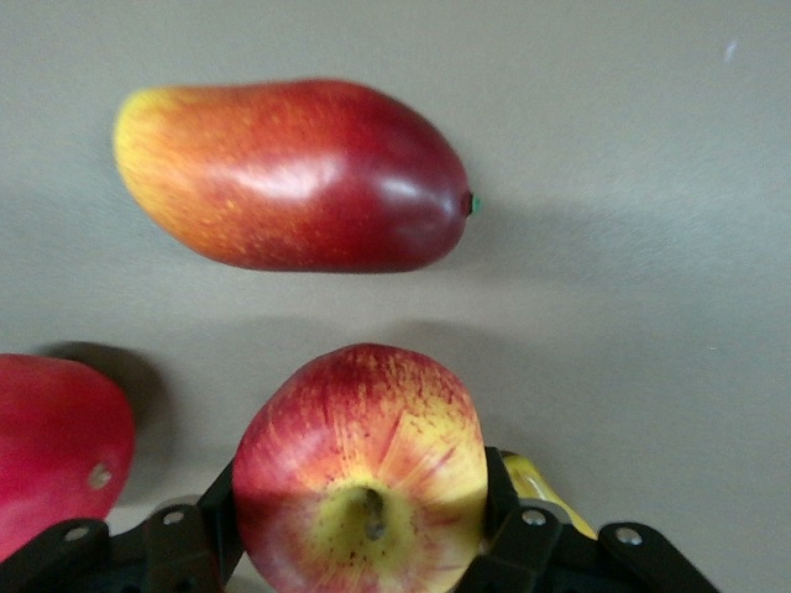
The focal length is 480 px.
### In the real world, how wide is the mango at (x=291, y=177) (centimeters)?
roughly 5.9 cm

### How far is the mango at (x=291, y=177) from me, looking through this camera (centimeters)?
roughly 14.0 cm

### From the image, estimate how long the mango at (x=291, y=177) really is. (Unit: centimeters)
roughly 11.3 cm

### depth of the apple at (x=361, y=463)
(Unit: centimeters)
roughly 11.3 cm

